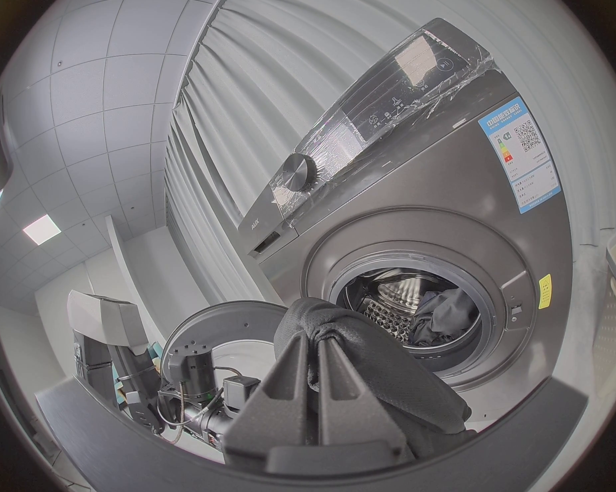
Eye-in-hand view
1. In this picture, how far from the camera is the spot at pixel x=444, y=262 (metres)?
0.192
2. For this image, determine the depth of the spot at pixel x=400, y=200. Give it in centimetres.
19.6
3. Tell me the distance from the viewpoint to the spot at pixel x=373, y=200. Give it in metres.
0.216
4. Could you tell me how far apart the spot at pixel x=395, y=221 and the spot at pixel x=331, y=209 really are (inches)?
3.7
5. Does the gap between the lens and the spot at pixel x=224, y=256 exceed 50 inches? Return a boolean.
True
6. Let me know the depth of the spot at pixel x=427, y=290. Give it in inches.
19.8
